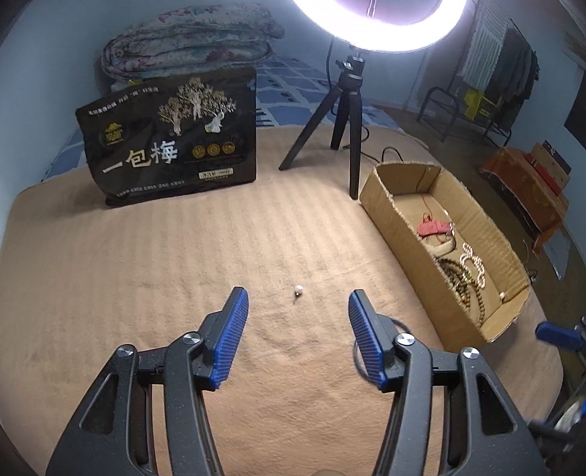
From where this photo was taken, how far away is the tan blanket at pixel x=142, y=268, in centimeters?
Estimated at 22.1cm.
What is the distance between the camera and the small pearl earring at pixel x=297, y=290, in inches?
Approximately 9.1in.
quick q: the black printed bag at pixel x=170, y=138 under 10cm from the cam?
No.
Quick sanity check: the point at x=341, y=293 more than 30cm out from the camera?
No.
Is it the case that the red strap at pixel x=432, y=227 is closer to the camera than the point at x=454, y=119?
Yes.
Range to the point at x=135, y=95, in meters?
0.189m from the camera.
